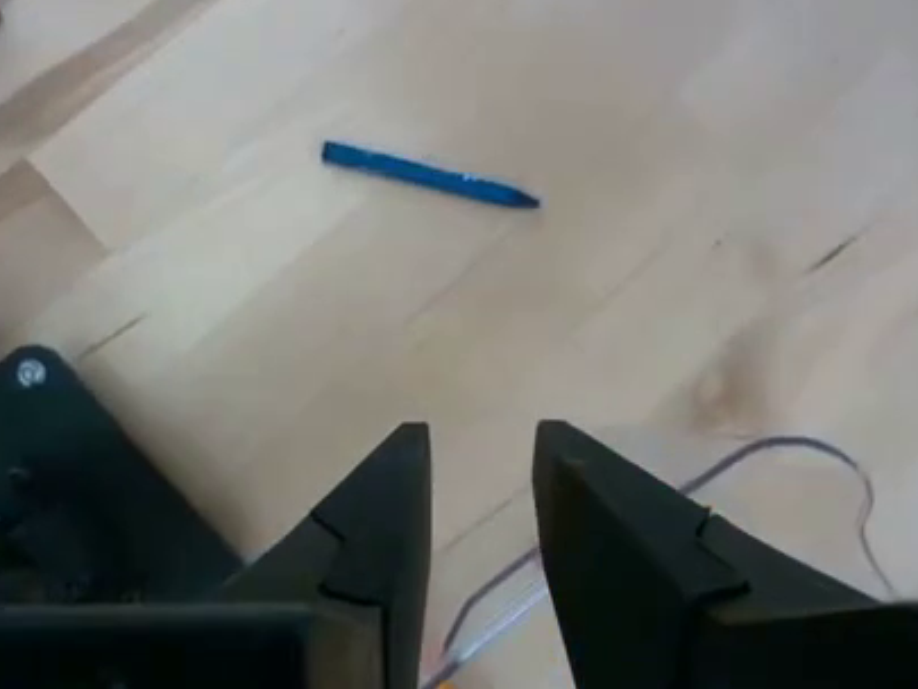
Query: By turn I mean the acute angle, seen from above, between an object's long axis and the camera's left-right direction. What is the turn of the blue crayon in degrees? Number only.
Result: 13
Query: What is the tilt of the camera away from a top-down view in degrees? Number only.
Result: 10
